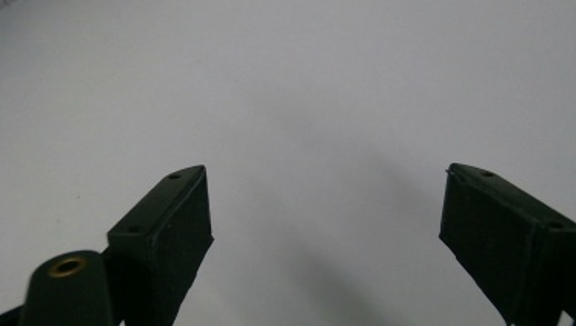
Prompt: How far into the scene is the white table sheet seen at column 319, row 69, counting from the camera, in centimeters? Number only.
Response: 19.9

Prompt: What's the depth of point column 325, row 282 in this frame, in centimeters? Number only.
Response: 15.1

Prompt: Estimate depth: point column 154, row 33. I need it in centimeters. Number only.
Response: 20.8

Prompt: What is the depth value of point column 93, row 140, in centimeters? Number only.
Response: 17.8

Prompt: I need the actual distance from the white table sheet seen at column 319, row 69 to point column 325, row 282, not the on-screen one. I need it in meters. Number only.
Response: 0.119

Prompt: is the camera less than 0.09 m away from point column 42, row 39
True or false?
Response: False.

